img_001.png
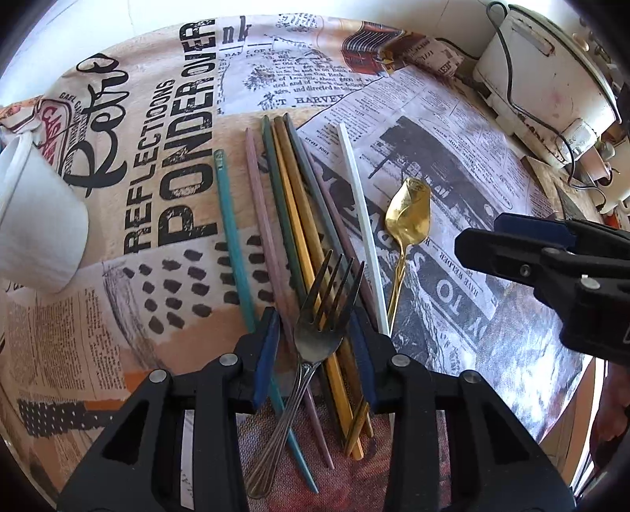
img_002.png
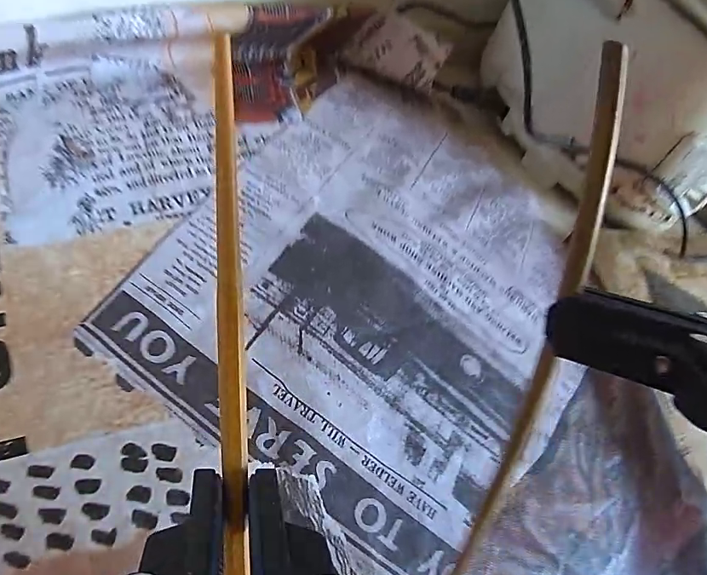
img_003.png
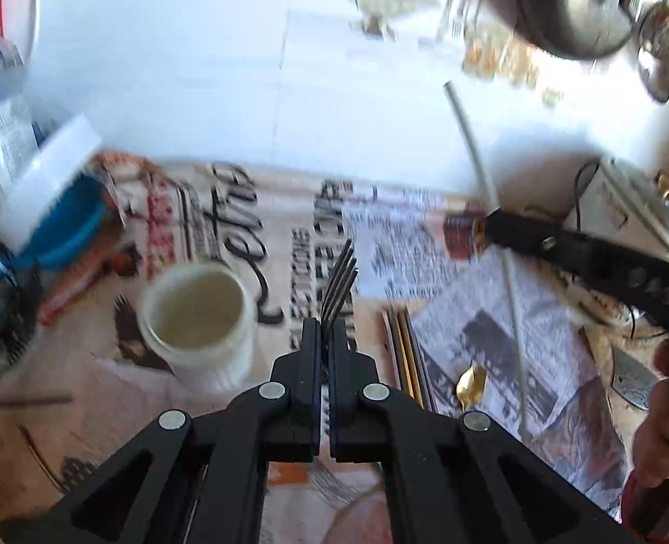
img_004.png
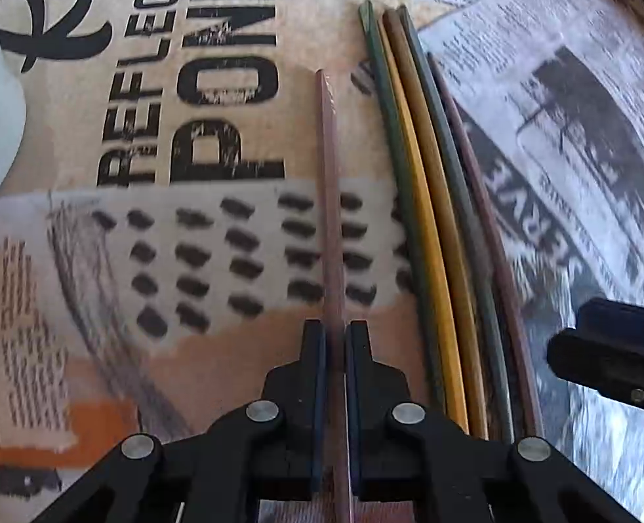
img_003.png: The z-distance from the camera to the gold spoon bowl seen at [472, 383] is 0.315 m.
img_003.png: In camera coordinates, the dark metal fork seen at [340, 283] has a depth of 0.136 m.
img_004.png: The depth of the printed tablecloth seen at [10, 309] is 0.110 m.
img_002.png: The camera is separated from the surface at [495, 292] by 0.318 m.
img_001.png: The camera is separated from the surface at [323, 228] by 0.142 m.
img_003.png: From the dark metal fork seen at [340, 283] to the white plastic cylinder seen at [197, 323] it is 0.171 m.
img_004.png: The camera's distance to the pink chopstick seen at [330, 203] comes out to 0.139 m.
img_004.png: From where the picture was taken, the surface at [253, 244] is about 0.132 m away.
